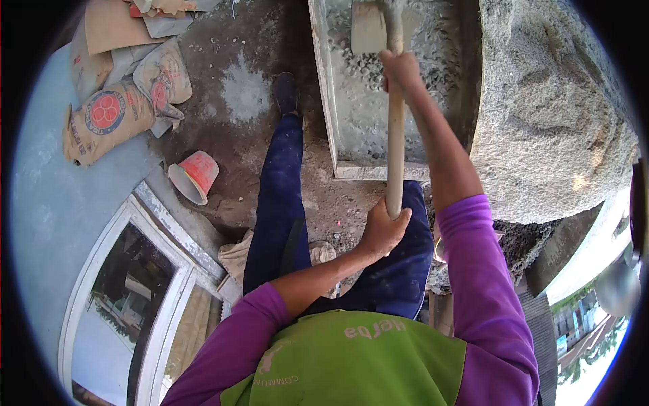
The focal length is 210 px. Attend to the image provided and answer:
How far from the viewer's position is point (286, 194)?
534 millimetres

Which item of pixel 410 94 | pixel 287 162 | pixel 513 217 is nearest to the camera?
pixel 410 94

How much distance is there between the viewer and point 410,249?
0.588 m

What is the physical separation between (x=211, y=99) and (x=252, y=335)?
1.023m

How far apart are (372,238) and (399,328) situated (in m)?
0.193

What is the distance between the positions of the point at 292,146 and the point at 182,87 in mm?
693

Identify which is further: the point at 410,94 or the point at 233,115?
the point at 233,115

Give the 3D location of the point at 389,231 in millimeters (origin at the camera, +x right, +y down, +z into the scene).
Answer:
(109, 38, 371)

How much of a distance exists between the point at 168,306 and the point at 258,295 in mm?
1131

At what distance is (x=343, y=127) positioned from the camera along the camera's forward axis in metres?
0.702

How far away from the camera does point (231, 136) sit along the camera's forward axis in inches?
36.57

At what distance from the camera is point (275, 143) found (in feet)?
2.149

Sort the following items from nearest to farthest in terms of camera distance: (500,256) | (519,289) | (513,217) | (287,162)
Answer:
(500,256) < (287,162) < (513,217) < (519,289)

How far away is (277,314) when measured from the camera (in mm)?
319

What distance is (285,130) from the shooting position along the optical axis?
0.698 m

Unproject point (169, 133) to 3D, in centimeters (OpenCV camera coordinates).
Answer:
(-98.0, -47.4, 91.8)

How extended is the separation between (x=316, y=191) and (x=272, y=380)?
3.312ft

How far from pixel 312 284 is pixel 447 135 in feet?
1.112

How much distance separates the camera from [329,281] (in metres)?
0.356

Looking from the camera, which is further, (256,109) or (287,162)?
(256,109)

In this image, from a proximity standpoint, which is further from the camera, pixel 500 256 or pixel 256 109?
pixel 256 109

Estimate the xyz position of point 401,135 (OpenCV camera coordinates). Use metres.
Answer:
(0.137, -0.145, 0.366)

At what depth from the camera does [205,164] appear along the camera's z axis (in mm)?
900
